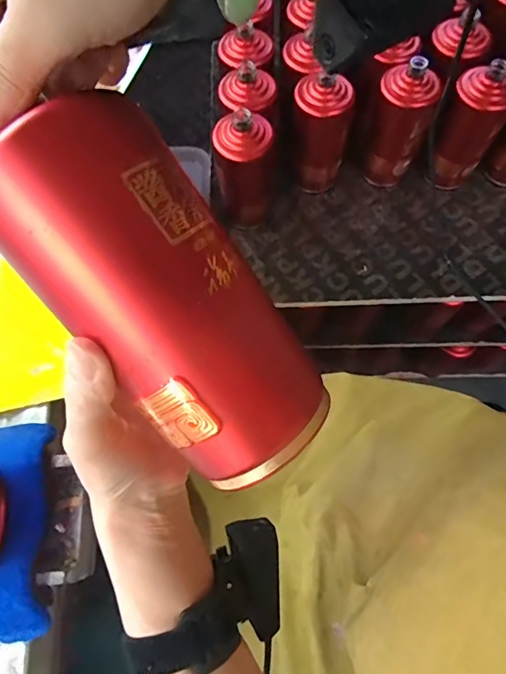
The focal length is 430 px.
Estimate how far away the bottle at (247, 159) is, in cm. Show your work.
Edges: (242, 108), (245, 225)
Physical size ~ 17.4 cm
Size in the image = sqrt((245 - 242)**2 + (225 - 108)**2) = 117 px
Distance from the camera = focal length * physical size / size in the image = 430 * 17.4 / 117 = 63.9 cm
